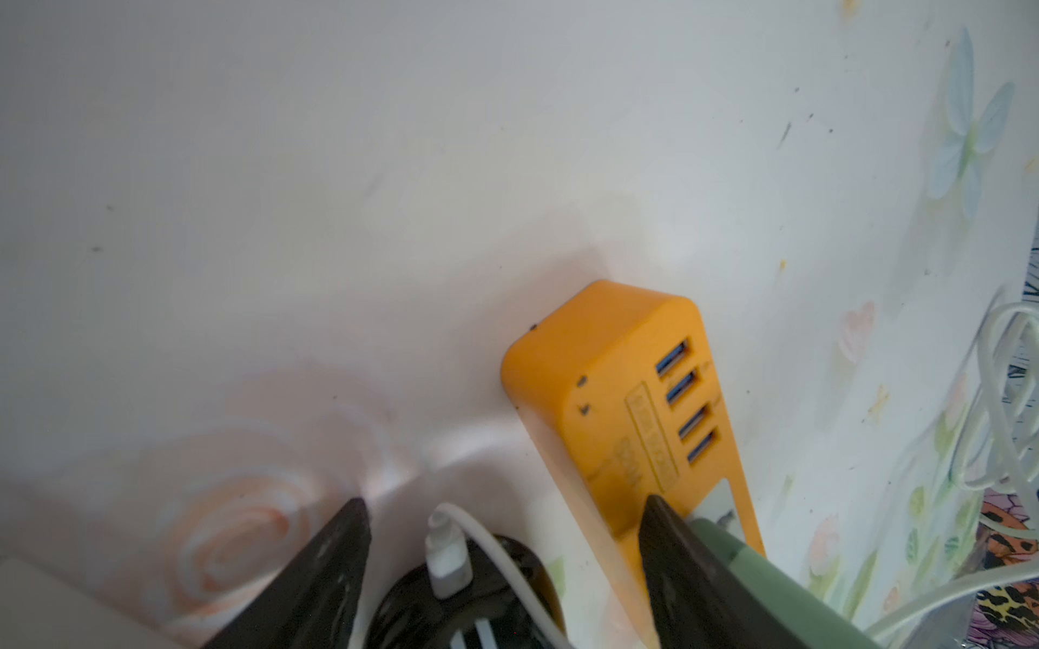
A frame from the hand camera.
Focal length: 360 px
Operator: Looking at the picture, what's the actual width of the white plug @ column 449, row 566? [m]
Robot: Approximately 0.011 m.
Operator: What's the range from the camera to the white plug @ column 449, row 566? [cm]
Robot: Approximately 9.4 cm.
